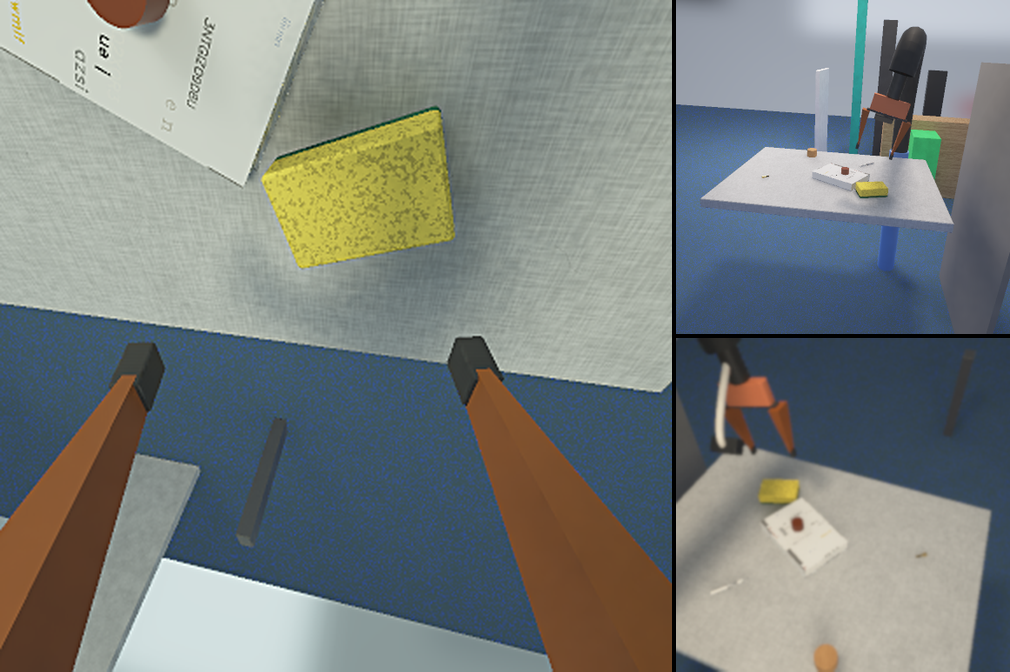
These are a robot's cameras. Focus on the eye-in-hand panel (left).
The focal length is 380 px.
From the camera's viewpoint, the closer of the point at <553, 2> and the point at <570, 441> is the point at <553, 2>.
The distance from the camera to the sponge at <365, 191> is 8 inches.
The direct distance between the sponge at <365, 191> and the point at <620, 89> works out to 5 inches.
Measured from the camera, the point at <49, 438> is 88 inches away.
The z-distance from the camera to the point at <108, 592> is 66 inches.
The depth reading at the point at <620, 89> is 7 inches.
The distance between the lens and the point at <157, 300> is 13 inches.
